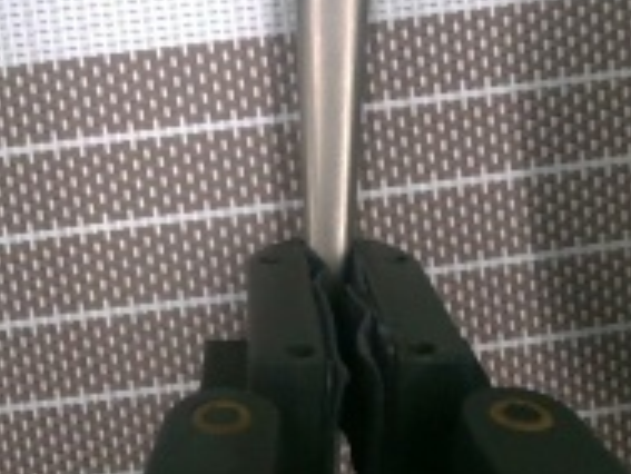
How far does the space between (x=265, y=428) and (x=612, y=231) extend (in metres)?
0.07

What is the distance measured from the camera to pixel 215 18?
0.11 m

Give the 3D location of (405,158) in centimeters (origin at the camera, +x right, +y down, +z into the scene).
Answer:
(1.3, -1.2, 11.1)

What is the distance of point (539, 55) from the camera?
0.11 metres

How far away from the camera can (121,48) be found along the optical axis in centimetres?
10.5

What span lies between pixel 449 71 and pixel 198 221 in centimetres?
4.4

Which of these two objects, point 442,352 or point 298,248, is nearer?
point 442,352

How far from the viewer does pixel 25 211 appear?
107 millimetres

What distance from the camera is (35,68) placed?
0.343 ft

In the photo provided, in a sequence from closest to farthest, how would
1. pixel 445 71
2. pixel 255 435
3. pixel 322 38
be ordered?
pixel 255 435, pixel 322 38, pixel 445 71

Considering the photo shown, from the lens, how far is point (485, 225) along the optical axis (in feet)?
0.37

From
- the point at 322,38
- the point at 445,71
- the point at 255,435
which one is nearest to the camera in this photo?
the point at 255,435

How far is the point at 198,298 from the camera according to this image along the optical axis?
11.1cm

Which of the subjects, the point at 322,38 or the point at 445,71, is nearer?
the point at 322,38

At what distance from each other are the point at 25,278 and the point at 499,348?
0.07 m

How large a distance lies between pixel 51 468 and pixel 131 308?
0.03 meters

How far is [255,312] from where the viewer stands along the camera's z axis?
80mm

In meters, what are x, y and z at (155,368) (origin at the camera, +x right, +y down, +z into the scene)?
(-0.025, 0.021, 0.112)

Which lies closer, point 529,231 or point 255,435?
point 255,435

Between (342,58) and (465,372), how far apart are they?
41 mm

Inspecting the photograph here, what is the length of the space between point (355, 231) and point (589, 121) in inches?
1.59

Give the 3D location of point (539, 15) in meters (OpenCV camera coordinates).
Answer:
(0.033, -0.033, 0.111)

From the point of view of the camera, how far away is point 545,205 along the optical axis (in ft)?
0.37
